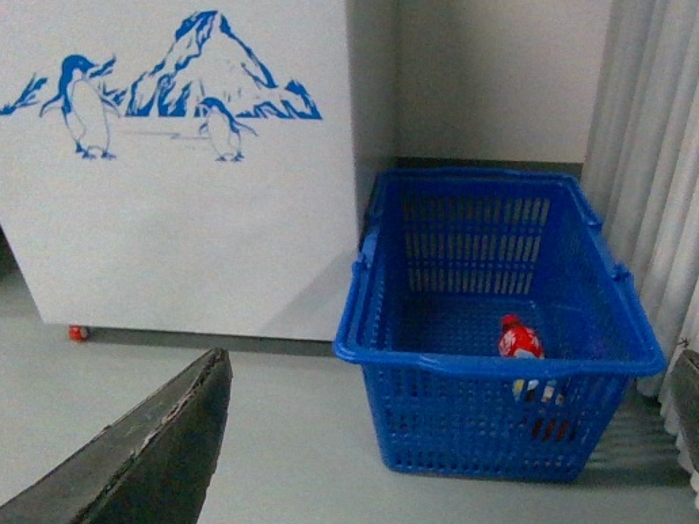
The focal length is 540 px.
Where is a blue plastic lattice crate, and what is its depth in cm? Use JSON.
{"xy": [466, 248], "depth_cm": 95.3}
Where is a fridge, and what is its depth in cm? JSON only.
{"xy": [180, 137], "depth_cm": 68.1}
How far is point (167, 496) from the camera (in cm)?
7.9
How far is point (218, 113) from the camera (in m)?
0.658
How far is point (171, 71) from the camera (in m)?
0.632
